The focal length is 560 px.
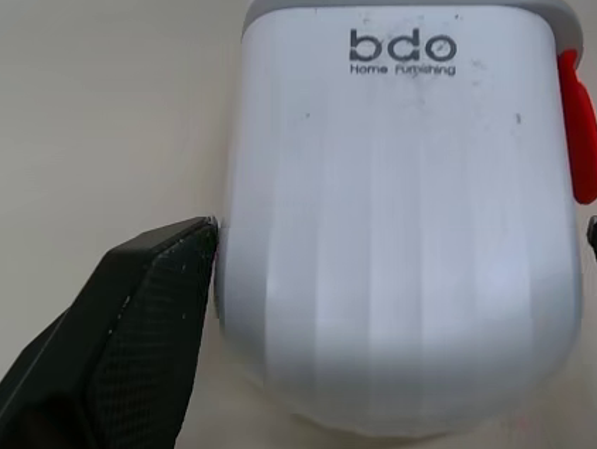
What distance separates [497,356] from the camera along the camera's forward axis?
0.077 m

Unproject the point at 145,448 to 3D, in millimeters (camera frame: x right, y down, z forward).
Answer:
(-19, 28, 72)

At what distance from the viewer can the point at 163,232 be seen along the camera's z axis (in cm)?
9.2

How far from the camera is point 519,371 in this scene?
0.079 meters

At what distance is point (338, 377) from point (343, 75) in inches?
2.03

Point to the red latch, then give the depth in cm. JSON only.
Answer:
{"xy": [580, 126], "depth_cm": 10.4}

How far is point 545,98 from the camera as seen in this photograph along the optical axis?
0.311 ft

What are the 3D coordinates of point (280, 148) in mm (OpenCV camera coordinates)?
(-3, -13, 94)

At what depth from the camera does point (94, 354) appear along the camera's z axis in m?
0.063

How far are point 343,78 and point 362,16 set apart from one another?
0.015 m

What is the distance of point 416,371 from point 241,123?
54mm

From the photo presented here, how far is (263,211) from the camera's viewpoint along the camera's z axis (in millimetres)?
90

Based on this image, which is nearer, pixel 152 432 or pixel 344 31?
pixel 152 432

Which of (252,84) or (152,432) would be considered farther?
(252,84)

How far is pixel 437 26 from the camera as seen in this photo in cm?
10.0

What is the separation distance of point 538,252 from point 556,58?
0.052 meters

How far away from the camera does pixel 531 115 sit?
3.63 inches
